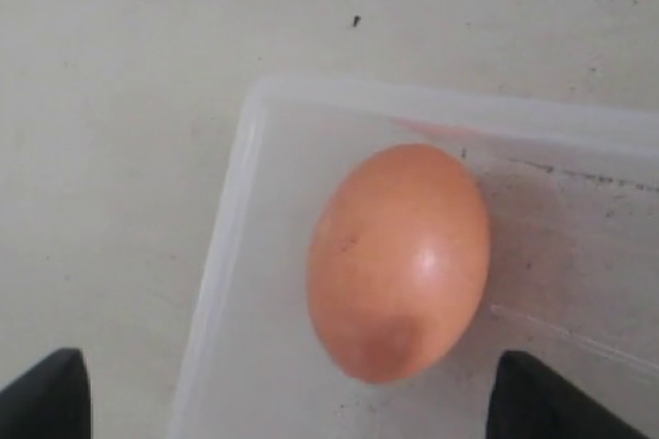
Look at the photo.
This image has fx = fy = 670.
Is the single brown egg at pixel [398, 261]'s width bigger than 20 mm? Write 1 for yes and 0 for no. 1
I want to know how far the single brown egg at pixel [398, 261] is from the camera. ~14.0 cm
